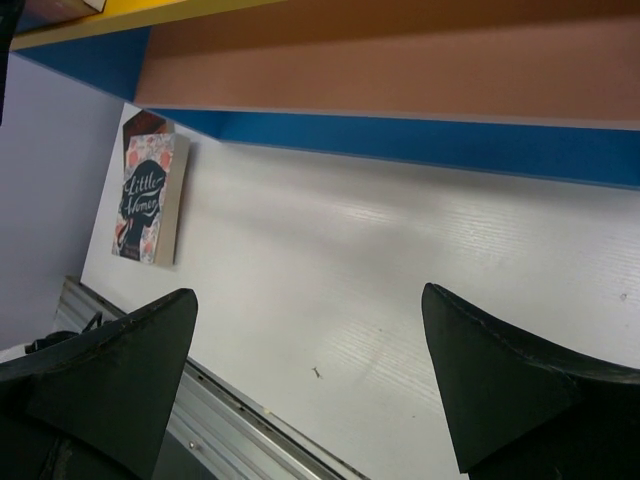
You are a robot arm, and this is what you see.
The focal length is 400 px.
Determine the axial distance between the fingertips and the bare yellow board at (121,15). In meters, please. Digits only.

0.154

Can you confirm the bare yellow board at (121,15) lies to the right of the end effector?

Nope.

